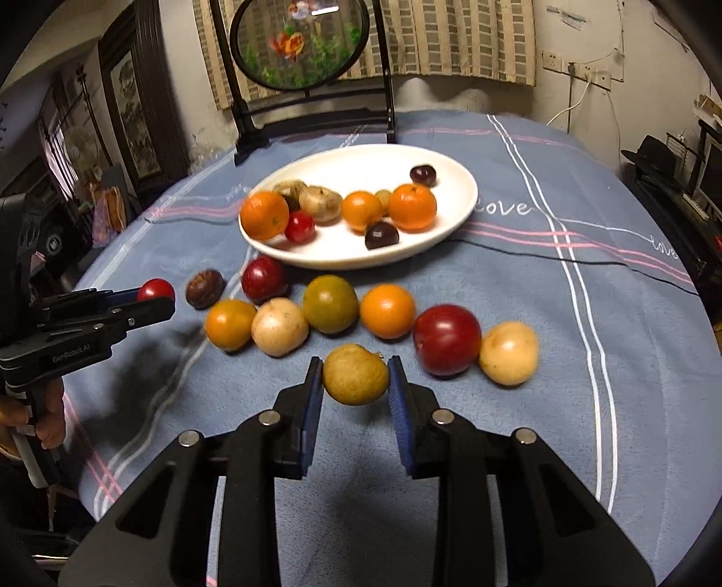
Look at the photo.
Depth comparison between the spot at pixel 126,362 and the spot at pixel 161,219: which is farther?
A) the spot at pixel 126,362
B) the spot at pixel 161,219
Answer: B) the spot at pixel 161,219
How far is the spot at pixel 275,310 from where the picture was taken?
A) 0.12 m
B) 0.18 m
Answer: B) 0.18 m
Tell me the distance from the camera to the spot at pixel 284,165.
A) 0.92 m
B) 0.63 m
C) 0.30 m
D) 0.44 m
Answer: D) 0.44 m
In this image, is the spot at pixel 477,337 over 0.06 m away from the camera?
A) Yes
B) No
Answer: A) Yes
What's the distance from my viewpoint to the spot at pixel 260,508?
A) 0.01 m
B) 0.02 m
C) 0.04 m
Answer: C) 0.04 m
